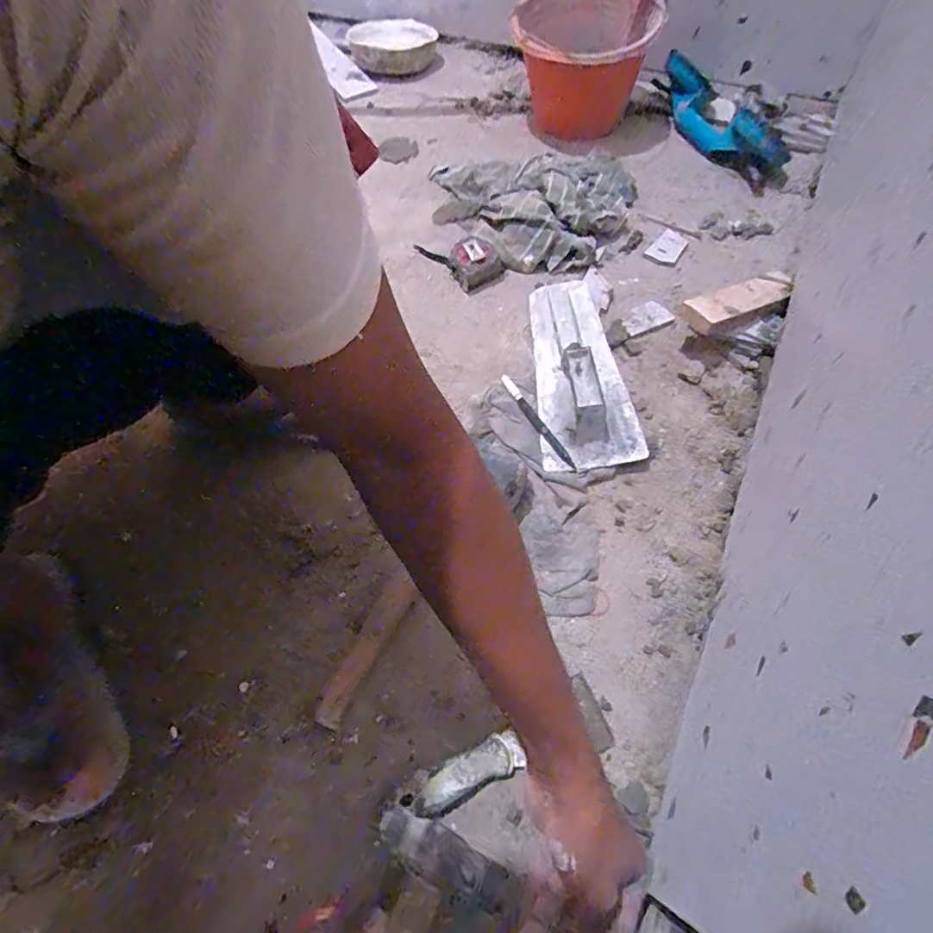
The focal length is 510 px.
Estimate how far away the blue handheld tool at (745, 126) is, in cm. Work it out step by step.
Opposite edges: (669, 86), (786, 177)
Actual size across the view ~ 25.5 cm
Size in the image = sqrt((786 - 669)**2 + (177 - 86)**2) = 148 px
Depth = focal length * actual size / size in the image = 510 * 25.5 / 148 = 87.9 cm
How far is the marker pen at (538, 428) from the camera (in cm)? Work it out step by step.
Opposite edges: (501, 376), (575, 472)
Actual size across the view ~ 14.3 cm
Size in the image = sqrt((575 - 501)**2 + (472 - 376)**2) = 121 px
Depth = focal length * actual size / size in the image = 510 * 14.3 / 121 = 60.3 cm
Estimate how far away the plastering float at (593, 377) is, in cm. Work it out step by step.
Opposite edges: (539, 287), (608, 468)
Actual size across the view ~ 23.6 cm
Size in the image = sqrt((608 - 539)**2 + (468 - 287)**2) = 194 px
Depth = focal length * actual size / size in the image = 510 * 23.6 / 194 = 62.0 cm
